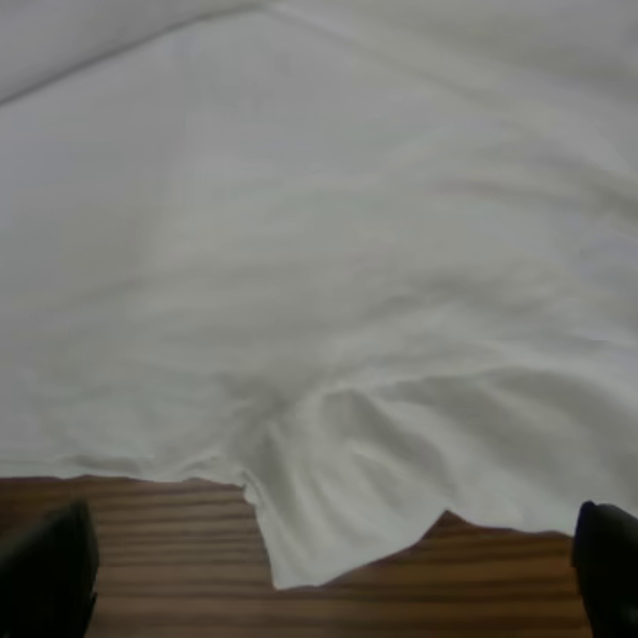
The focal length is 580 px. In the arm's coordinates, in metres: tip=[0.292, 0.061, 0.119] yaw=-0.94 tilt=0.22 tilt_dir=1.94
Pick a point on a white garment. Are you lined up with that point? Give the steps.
White garment: at (350, 263)
Spot straight below the gripper: (423, 286)
Error right in the image ≈ -0.028 m
Error up in the image ≈ 0.007 m
Image right, in the arm's axes = (cos(yaw), sin(yaw)) = (cos(-0.94), sin(-0.94)) = (0.590, -0.808)
Image up, in the arm's axes = (-sin(yaw), cos(yaw)) = (0.808, 0.590)
Move = error right × image right + error up × image up = -0.028 × (0.590, -0.808) + 0.007 × (0.808, 0.590) = (-0.011, 0.027) m
Target = tip + move = (0.292, 0.061) + (-0.011, 0.027) = (0.281, 0.088) m
Length of the move = √((-0.011)² + 0.027²) = 0.029 m
Lined up (within 0.02 m)? 0.029 ≥ 0.02, so no
